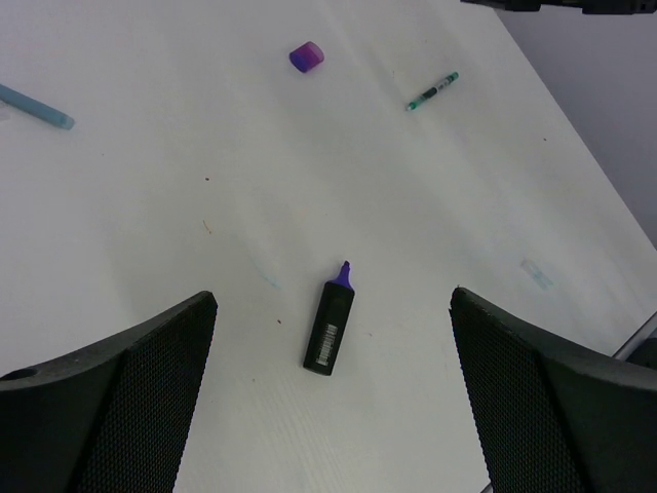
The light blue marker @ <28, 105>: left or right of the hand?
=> left
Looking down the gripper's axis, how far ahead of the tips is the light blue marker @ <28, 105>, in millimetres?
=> 198 millimetres
